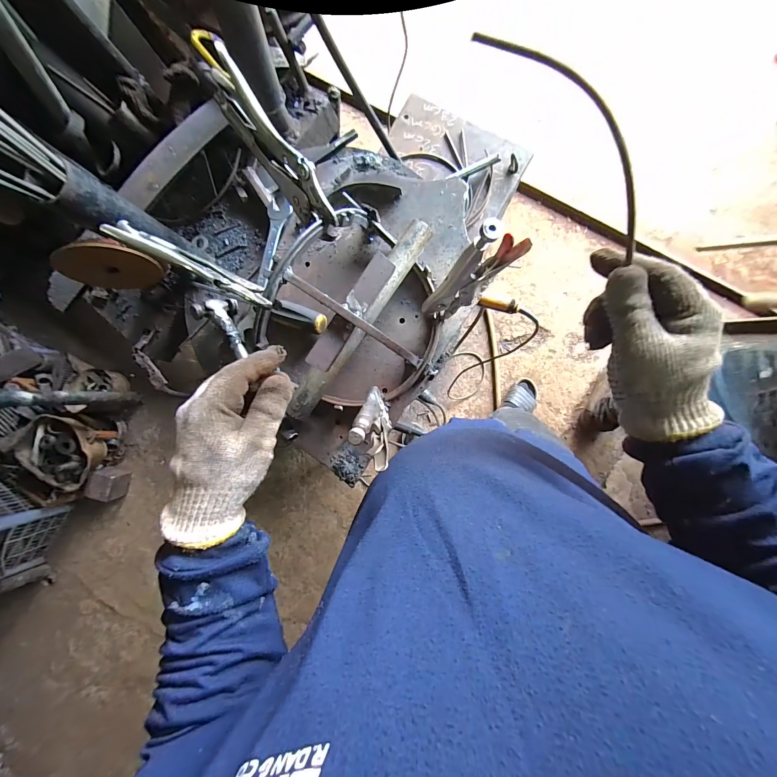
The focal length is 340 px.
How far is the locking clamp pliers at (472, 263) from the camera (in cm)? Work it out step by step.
Edges: (498, 220), (426, 316)
Physical size parallel to the image plane ≈ 12.2 cm
Size in pixels = √((498 − 426)² + (316 − 220)²) = 120 px
Depth = focal length × physical size ÷ size in pixels = 340 × 12.2 ÷ 120 = 34.6 cm
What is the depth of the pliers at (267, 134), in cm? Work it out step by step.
Edges: (192, 33), (335, 228)
Physical size parallel to the image plane ≈ 26.4 cm
Size in pixels = √((335 − 192)² + (228 − 33)²) = 242 px
Depth = focal length × physical size ÷ size in pixels = 340 × 26.4 ÷ 242 = 37.1 cm
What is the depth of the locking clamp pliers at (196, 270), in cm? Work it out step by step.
Edges: (103, 224), (272, 305)
Physical size parallel to the image plane ≈ 19.8 cm
Size in pixels = √((272 − 103)² + (305 − 224)²) = 187 px
Depth = focal length × physical size ÷ size in pixels = 340 × 19.8 ÷ 187 = 36.0 cm
